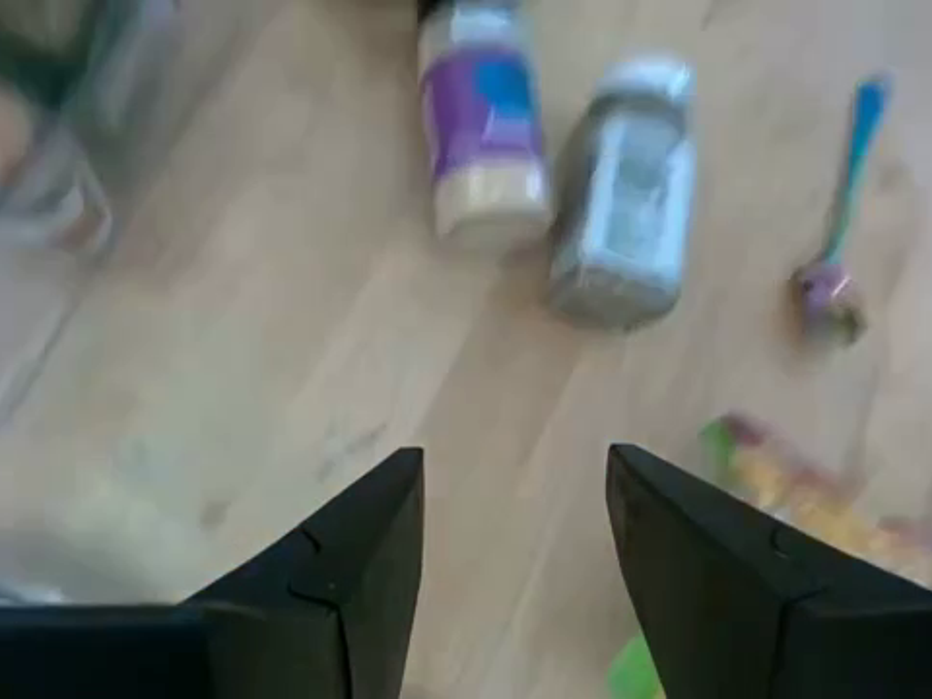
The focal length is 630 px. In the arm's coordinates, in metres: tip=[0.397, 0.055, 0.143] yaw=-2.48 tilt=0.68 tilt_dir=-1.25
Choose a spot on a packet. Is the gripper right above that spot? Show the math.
Packet: at (808, 499)
Going straight down, the gripper lands at: (383, 507)
Error right in the image ≈ 0.147 m
Error up in the image ≈ 0.001 m
Image right, in the arm's axes = (cos(yaw), sin(yaw)) = (cos(-2.48), sin(-2.48)) = (-0.789, -0.614)
Image up, in the arm's axes = (-sin(yaw), cos(yaw)) = (0.614, -0.789)
Move = error right × image right + error up × image up = 0.147 × (-0.789, -0.614) + 0.001 × (0.614, -0.789) = (-0.115, -0.091) m
Target = tip + move = (0.397, 0.055) + (-0.115, -0.091) = (0.282, -0.036) m
Distance to move = √((-0.115)² + (-0.091)²) = 0.147 m
Lined up (within 0.02 m)? 0.147 ≥ 0.02, so no
